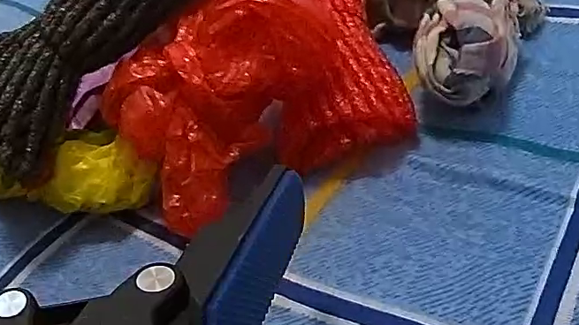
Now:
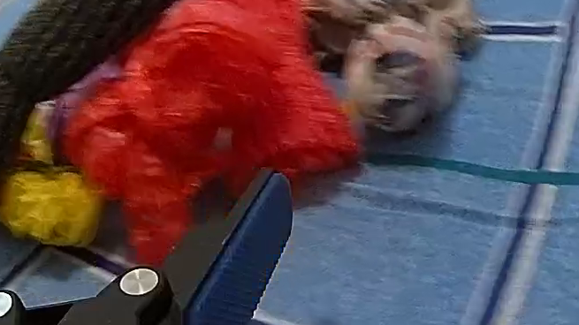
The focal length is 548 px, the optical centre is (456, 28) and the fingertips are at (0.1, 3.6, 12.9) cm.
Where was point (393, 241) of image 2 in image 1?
[454, 215]
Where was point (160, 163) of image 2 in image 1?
[204, 129]
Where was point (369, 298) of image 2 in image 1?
[430, 272]
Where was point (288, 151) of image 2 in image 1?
[345, 121]
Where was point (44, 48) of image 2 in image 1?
[92, 15]
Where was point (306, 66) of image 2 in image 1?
[364, 38]
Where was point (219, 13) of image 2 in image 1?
out of view
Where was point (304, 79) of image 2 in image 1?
[362, 51]
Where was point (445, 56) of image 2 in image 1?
[508, 34]
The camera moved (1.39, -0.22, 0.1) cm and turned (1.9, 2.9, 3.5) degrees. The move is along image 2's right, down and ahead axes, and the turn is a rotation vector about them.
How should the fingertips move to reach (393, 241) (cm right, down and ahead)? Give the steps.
In image 1: (454, 215)
Lens distortion: too large to triangulate
Depth ≈ 15.3 cm
Right of the camera ≈ -1.9 cm
Down from the camera ≈ 6.3 cm
Offset = (right, down, depth) - fingertips = (-1.9, 6.3, 15.3) - (0.1, 3.6, 12.9) = (-2.0, 2.7, 2.4) cm
Would the fingertips close on that exact spot? no
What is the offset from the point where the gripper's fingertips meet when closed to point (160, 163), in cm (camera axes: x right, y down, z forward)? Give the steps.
In image 1: (204, 129)
Lens distortion: too large to triangulate
Depth ≈ 14.6 cm
Right of the camera ≈ -9.0 cm
Down from the camera ≈ 4.1 cm
Offset = (right, down, depth) - fingertips = (-9.0, 4.1, 14.6) - (0.1, 3.6, 12.9) = (-9.1, 0.5, 1.7) cm
Would the fingertips close on that exact spot? no
